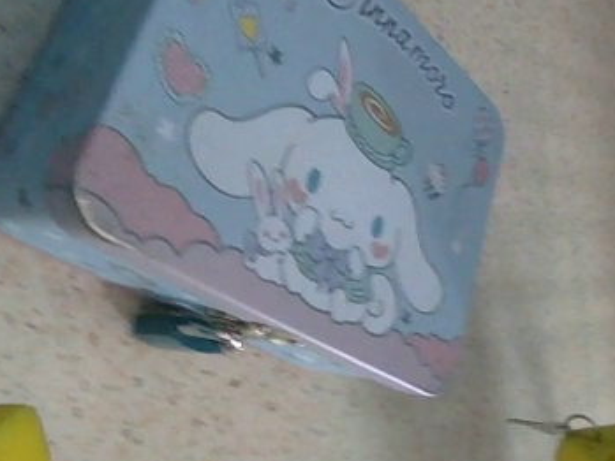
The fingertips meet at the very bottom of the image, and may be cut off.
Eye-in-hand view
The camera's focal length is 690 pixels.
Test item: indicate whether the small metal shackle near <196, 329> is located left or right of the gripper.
Left.
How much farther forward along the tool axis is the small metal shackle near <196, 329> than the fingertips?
11.6 cm.
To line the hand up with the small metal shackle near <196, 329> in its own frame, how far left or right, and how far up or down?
5.4 cm left, 7.4 cm down.
